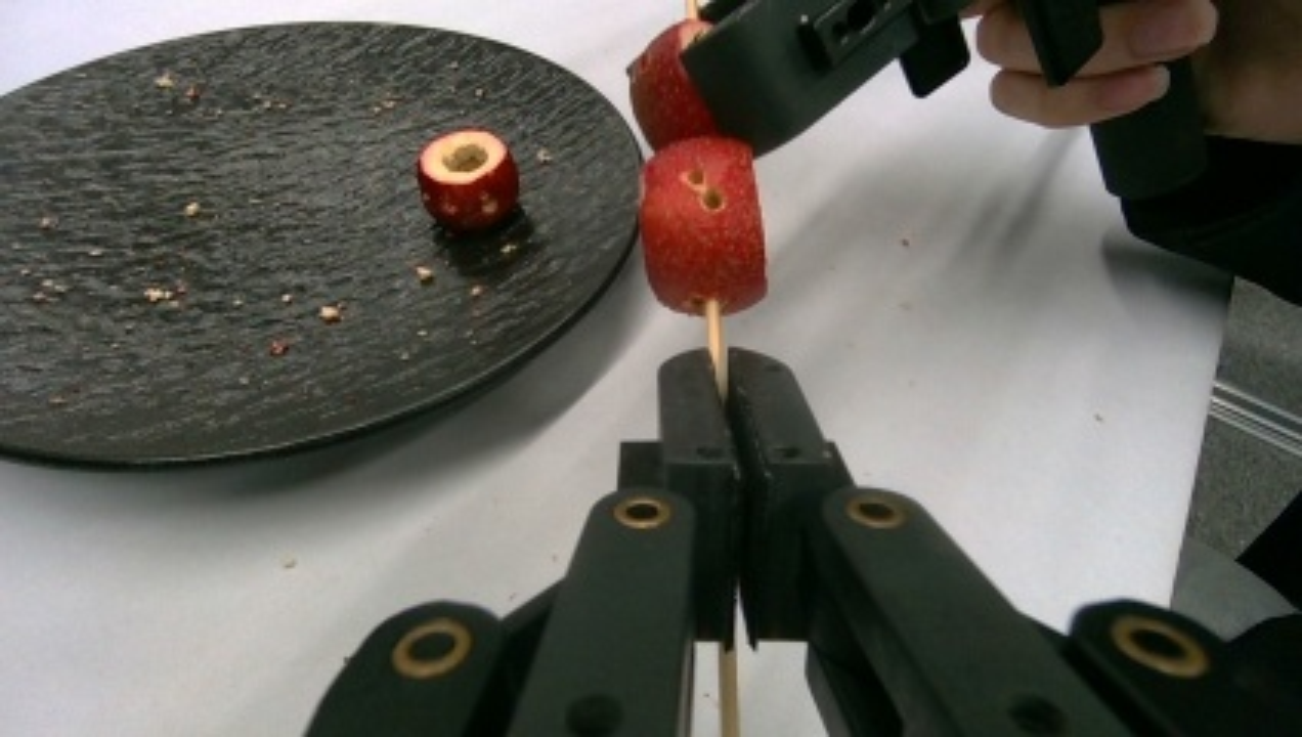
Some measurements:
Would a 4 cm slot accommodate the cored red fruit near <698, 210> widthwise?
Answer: yes
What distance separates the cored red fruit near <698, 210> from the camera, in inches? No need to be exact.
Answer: 4 in
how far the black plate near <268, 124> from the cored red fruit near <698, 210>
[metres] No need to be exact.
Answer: 0.21 m
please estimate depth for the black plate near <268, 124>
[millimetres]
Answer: 234 mm
